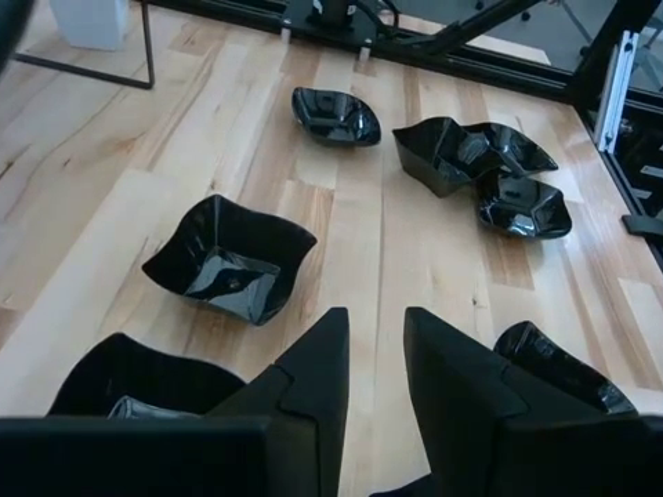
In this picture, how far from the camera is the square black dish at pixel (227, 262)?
0.326 m from the camera.
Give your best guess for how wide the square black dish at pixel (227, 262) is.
I'd estimate 0.085 m.
